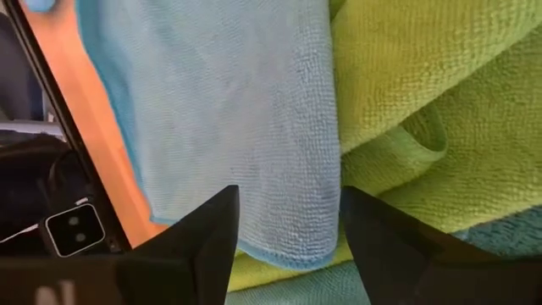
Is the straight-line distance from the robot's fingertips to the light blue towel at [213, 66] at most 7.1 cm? Nope.
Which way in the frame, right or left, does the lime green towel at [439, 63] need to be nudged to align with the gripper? left
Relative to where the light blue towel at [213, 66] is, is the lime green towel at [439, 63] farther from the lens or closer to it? closer
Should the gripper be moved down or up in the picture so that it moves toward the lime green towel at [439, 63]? up
